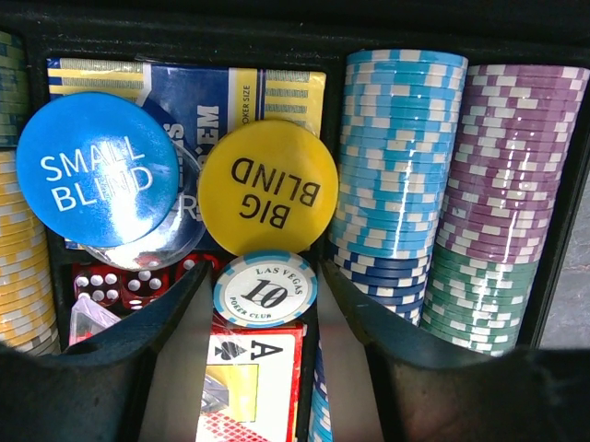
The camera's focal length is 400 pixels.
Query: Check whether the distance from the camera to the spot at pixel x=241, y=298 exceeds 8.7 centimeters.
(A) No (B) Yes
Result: B
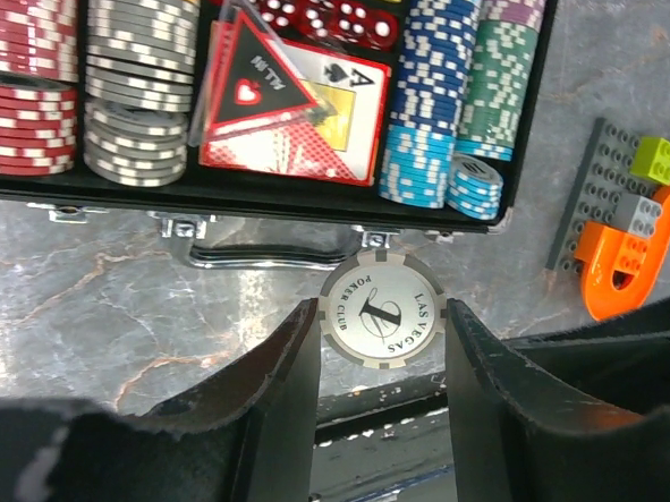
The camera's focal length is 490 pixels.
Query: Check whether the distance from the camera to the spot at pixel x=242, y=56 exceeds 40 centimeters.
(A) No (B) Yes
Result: A
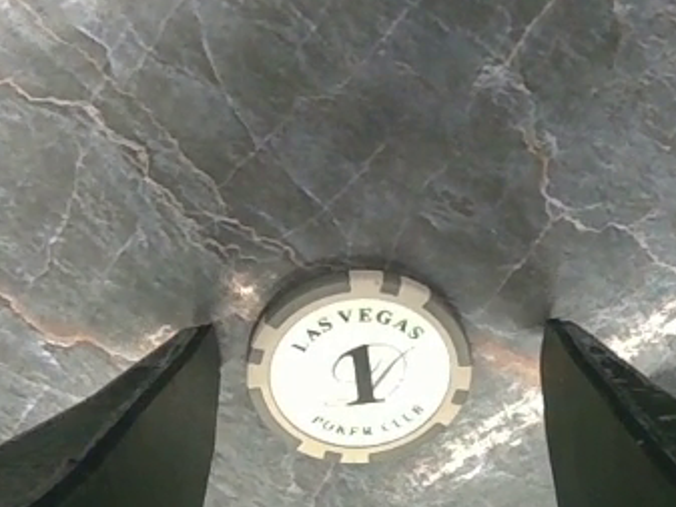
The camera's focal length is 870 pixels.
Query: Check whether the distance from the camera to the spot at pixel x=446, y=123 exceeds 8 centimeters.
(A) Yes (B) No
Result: A
